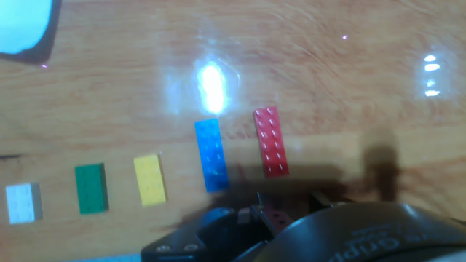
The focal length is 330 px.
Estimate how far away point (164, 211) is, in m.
0.234
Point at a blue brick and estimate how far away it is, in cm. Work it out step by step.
Position in the image: (207, 129)
Endpoints: (205, 120), (218, 190)
Size in the image = sqrt((218 - 205)^2 + (190 - 120)^2) = 71 px
Physical size ≈ 4.9 cm
Distance = focal length * physical size / size in the image = 330 * 4.9 / 71 = 22.8 cm
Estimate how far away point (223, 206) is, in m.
0.236
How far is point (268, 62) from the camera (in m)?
0.238
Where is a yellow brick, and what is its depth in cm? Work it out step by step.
Position in the image: (151, 188)
Endpoints: (145, 156), (154, 203)
Size in the image = sqrt((154 - 145)^2 + (203 - 156)^2) = 48 px
Physical size ≈ 3.3 cm
Distance = focal length * physical size / size in the image = 330 * 3.3 / 48 = 22.7 cm
